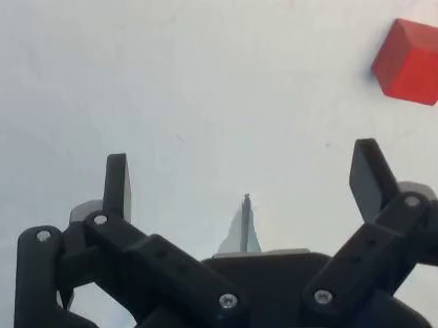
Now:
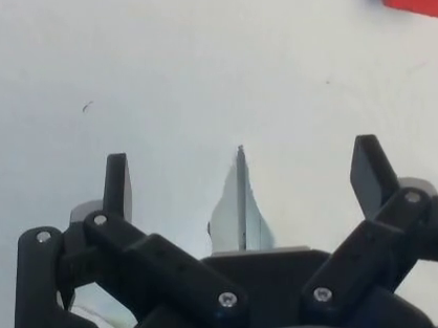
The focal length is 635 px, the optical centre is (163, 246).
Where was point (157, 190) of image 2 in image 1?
[168, 229]
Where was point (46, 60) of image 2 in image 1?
[75, 123]
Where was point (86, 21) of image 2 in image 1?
[114, 92]
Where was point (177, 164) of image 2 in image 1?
[188, 208]
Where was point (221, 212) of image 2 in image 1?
[225, 248]
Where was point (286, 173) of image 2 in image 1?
[286, 216]
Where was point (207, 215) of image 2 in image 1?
[214, 249]
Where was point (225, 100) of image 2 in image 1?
[236, 157]
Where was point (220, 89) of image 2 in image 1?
[232, 149]
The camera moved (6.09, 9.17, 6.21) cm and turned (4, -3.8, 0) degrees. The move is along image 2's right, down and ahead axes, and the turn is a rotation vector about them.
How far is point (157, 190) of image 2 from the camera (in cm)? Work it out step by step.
In image 1: (168, 229)
Lens distortion: small
With the camera's turn undone = (168, 229) rotated by (-4, 3.8, 0) degrees = (210, 273)
Parallax in y = 273 − 190 = 83 px
Pixels from centre = 273 − 246 = 27 px
Depth = (focal length × move down − pixels from centre × move ahead) / parallax = (635 × 9.17 − 27 × 6.21) / 83 = (5822.95 − 167.67) / 83 = 5655.28 / 83 = 68.1 cm
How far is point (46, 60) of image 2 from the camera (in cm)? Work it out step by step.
In image 1: (75, 123)
Lens distortion: small
With the camera's turn undone = (75, 123) rotated by (-4, 3.8, 0) degrees = (118, 169)
Parallax in y = 169 − 60 = 109 px
Pixels from centre = 169 − 246 = -77 px
Depth = (focal length × move down − pixels from centre × move ahead) / parallax = (635 × 9.17 − (-77) × 6.21) / 109 = (5822.95 − (-478.17)) / 109 = 6301.12 / 109 = 57.8 cm
